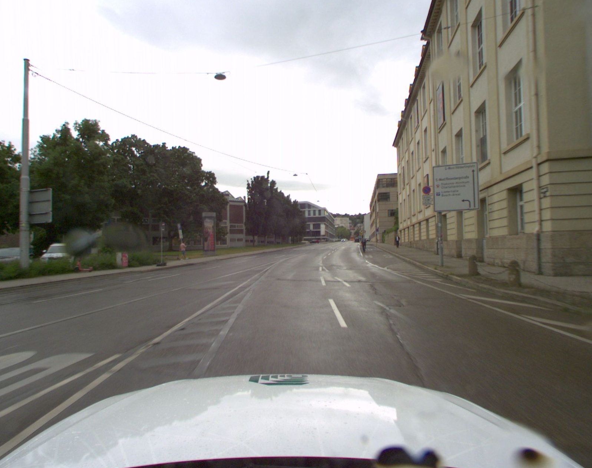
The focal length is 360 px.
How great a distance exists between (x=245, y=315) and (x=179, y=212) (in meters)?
47.0

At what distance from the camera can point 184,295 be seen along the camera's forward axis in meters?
10.4

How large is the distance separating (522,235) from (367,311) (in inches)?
397

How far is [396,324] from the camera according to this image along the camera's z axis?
664 cm

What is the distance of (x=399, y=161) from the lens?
199ft

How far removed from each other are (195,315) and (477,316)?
218 inches

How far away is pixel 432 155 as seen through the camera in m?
34.4

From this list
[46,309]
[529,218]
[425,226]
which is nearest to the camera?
[46,309]

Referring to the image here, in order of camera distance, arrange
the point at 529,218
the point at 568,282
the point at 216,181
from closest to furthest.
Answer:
the point at 568,282
the point at 529,218
the point at 216,181

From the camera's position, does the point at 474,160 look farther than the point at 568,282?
Yes

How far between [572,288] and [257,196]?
6345 centimetres

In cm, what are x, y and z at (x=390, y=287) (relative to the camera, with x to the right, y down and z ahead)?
(287, 165, 1126)

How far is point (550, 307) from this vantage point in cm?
795

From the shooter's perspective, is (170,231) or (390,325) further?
(170,231)

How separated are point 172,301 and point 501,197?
580 inches

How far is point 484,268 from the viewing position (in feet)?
49.1

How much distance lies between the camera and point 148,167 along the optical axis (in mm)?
48229

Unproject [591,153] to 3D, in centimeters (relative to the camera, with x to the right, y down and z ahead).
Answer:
(948, -256, 1231)

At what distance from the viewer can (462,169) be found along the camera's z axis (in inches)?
699

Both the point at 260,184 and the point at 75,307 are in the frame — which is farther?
the point at 260,184

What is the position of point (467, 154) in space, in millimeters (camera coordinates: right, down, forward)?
(9822, -4547, 21610)

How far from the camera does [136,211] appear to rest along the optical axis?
4459cm

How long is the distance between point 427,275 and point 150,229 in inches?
2059
